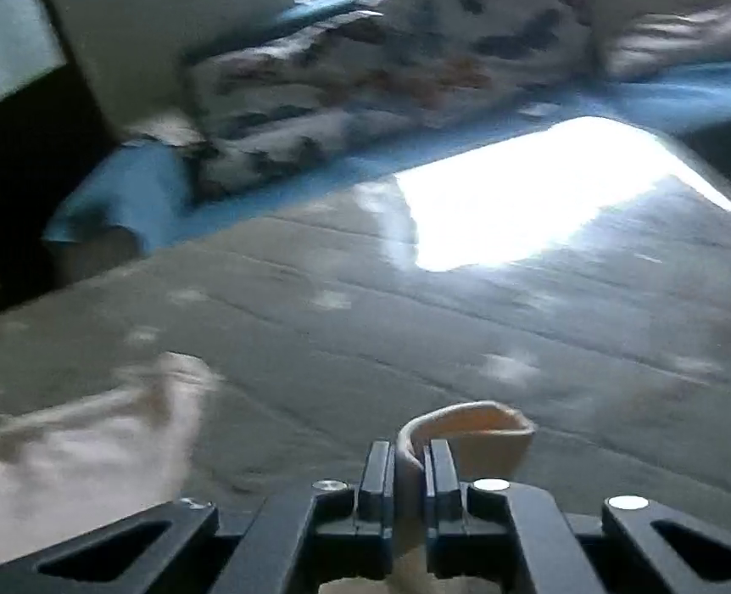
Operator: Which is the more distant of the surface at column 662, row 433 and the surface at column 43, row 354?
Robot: the surface at column 43, row 354
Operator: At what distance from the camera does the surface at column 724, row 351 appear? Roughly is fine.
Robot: roughly 256mm
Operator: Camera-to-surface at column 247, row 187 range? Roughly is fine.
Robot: roughly 1653mm
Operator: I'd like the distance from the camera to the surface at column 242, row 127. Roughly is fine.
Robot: roughly 1728mm
